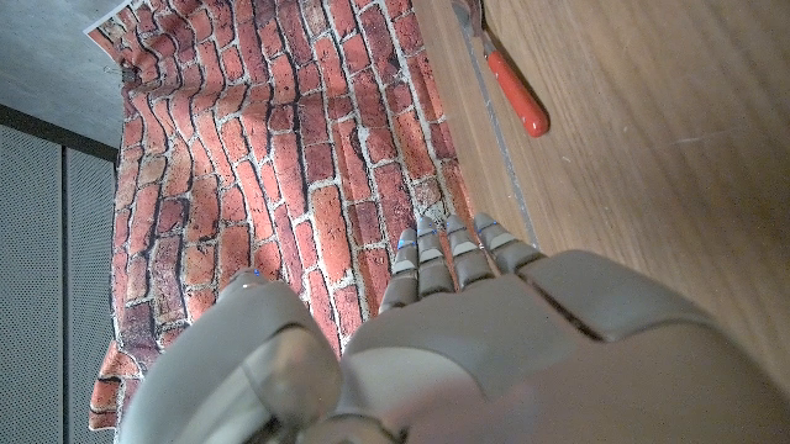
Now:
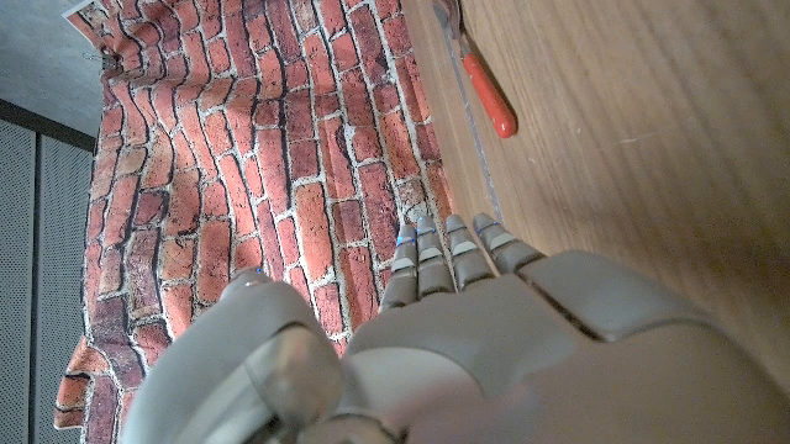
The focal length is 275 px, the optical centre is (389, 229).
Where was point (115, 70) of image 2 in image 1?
[134, 83]
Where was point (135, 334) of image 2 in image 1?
[161, 339]
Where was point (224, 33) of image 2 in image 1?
[236, 41]
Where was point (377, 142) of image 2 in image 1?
[391, 142]
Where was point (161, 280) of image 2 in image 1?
[184, 286]
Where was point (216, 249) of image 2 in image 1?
[236, 254]
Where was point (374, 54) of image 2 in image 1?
[385, 54]
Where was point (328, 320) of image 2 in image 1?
[349, 322]
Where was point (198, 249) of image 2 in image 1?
[218, 255]
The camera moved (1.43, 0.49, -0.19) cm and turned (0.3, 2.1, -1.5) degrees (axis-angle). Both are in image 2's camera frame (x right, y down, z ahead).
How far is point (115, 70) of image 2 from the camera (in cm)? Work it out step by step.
In image 1: (134, 83)
Lens distortion: small, but non-square pixels can throw off triangulation
Depth: about 78.9 cm
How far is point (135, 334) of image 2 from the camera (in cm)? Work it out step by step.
In image 1: (161, 339)
Lens distortion: small, but non-square pixels can throw off triangulation
Depth: about 54.4 cm
